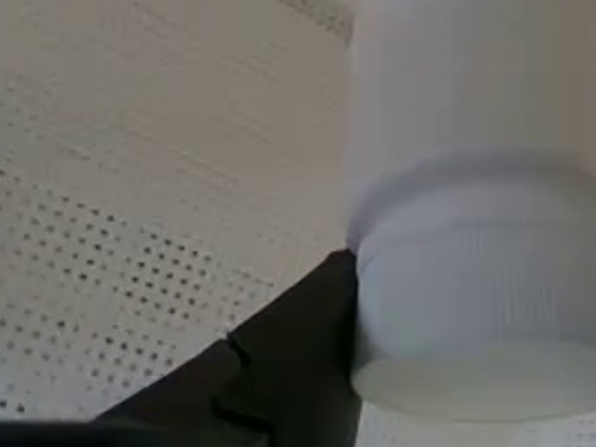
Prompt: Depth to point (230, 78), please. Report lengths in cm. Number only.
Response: 21.5

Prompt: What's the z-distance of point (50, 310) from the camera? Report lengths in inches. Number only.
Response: 7.1

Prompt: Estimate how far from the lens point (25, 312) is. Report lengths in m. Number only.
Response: 0.180

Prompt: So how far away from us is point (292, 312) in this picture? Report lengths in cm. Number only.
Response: 8.3

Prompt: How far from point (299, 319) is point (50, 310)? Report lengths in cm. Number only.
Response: 11.6

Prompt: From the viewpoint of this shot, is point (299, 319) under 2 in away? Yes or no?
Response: no

